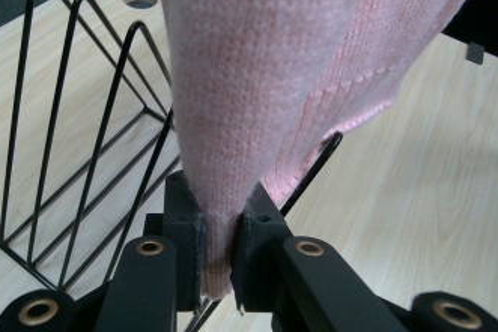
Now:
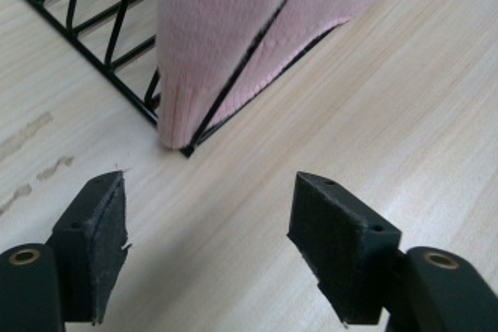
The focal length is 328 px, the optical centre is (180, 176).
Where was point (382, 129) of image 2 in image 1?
hidden
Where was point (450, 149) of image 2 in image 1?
hidden
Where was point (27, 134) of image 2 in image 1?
out of view
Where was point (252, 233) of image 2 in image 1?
out of view
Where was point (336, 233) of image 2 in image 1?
on the gripper
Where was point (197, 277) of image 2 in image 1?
out of view
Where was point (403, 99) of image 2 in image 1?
hidden
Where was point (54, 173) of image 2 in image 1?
out of view
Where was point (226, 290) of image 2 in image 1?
out of view
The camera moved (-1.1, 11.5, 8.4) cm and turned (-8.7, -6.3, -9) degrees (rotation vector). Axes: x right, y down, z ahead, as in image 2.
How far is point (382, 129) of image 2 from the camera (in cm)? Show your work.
Same point in image 1: hidden, so can't triangulate
Estimated depth: about 18.0 cm
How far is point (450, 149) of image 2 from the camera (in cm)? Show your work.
Same point in image 1: hidden, so can't triangulate
Estimated depth: about 17.9 cm
